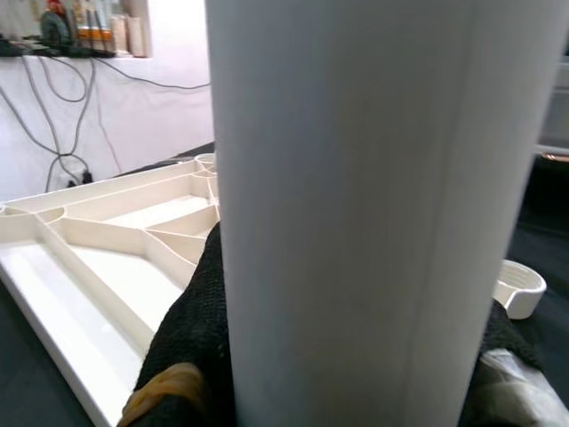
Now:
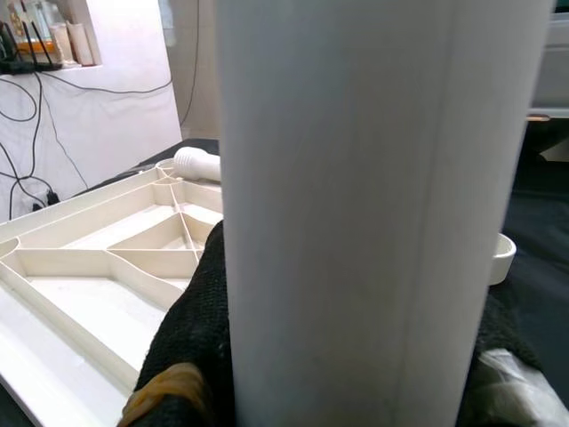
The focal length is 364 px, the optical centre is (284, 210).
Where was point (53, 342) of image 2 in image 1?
[88, 306]
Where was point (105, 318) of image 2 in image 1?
[136, 292]
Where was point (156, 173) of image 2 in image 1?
[194, 166]
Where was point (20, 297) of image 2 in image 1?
[62, 262]
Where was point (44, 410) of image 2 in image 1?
[77, 366]
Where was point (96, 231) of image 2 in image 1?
[133, 212]
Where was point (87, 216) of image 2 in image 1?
[127, 196]
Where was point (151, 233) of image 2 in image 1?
[186, 220]
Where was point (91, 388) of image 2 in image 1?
[119, 354]
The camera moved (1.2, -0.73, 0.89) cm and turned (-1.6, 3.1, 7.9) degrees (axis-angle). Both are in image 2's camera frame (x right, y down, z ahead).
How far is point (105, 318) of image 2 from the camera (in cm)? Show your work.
Same point in image 1: (136, 292)
Lens distortion: small
With the camera's turn undone = (136, 292) rotated by (1.6, -3.1, -7.9) degrees = (126, 304)
Disparity in x = 126 - 105 = 21 px
Pixels from centre = 126 - 284 = -158 px
Depth = (focal length * move right - pixels from centre * move ahead) / disparity = (364 * 1.2 - (-158) * 0.89) / 21 = (436.8 - (-140.62)) / 21 = 577.42 / 21 = 27.5 cm
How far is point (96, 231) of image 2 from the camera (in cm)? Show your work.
Same point in image 1: (133, 212)
Lens distortion: small
With the camera's turn undone = (133, 212) rotated by (1.6, -3.1, -7.9) degrees = (111, 224)
Disparity in x = 111 - 96 = 15 px
Pixels from centre = 111 - 284 = -173 px
Depth = (focal length * move right - pixels from centre * move ahead) / disparity = (364 * 1.2 - (-173) * 0.89) / 15 = (436.8 - (-153.97)) / 15 = 590.77 / 15 = 39.4 cm
